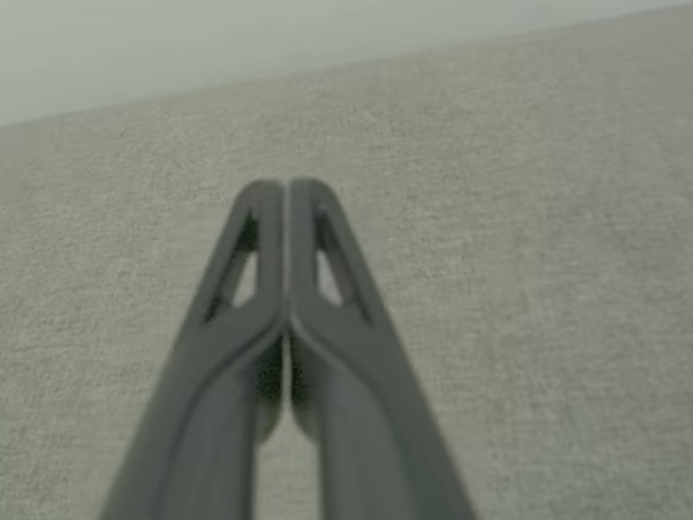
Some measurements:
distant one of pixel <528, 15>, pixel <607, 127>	pixel <528, 15>
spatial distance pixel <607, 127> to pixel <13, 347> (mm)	262
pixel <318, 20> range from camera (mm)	623
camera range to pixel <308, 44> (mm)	636
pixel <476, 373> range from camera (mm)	254
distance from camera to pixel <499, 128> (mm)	366
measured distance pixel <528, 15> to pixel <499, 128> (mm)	288
